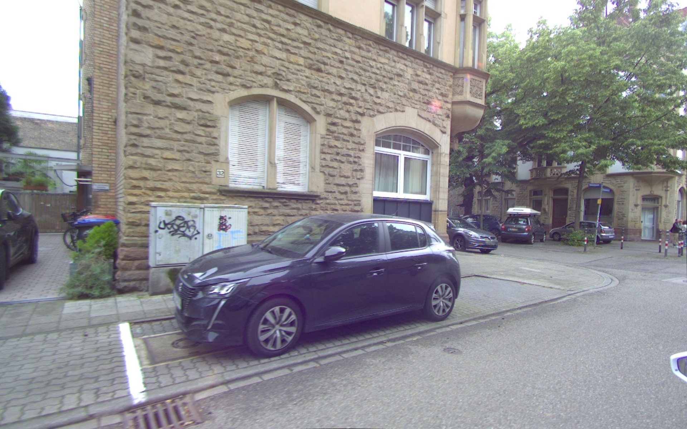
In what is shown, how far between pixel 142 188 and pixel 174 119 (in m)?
1.23

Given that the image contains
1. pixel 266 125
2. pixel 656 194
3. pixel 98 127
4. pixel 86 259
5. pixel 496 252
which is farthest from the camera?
pixel 656 194

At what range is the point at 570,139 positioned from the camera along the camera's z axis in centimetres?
1730

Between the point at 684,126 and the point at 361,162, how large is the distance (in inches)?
656

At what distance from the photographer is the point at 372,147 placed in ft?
29.2

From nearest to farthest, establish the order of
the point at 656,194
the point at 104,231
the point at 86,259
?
the point at 86,259 < the point at 104,231 < the point at 656,194

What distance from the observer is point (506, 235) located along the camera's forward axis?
19.8 metres

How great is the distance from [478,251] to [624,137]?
31.9ft

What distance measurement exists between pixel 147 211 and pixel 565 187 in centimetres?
3082

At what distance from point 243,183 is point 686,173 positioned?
32.7 m

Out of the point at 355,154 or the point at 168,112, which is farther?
the point at 355,154

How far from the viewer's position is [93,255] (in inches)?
223

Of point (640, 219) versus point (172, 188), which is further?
point (640, 219)

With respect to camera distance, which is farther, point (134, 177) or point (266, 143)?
point (266, 143)

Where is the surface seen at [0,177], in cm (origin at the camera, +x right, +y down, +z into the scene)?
(-1703, -188, 1737)

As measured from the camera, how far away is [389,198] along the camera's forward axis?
915 cm

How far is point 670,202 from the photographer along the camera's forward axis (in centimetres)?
2411

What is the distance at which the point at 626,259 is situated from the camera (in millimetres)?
12343

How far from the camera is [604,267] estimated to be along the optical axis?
10.7 m

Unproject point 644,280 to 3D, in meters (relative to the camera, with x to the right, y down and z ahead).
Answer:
(7.28, 1.48, 8.58)

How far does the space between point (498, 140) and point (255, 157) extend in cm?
1582

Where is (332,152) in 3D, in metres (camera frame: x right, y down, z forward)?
(-0.30, -1.38, 7.89)

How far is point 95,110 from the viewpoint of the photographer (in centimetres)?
909
